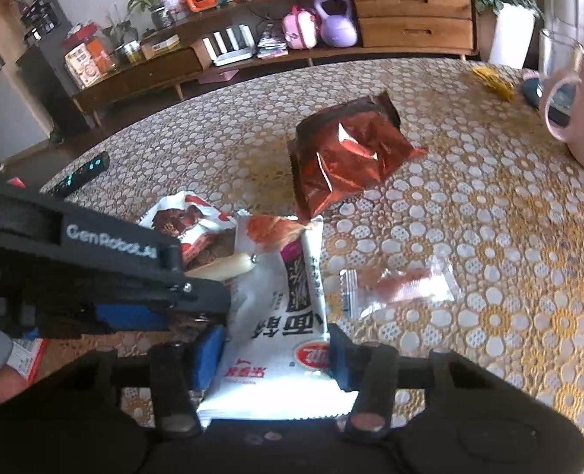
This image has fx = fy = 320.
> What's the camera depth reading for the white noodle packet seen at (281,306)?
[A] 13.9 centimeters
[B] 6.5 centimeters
A
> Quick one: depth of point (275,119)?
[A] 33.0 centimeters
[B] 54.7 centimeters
A
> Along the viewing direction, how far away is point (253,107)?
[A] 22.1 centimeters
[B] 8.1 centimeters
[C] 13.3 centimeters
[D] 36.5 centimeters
D
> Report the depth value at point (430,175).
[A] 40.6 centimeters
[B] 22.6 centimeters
B
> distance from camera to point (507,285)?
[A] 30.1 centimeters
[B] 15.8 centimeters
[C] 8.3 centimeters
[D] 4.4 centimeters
B
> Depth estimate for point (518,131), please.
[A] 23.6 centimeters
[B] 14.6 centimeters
A
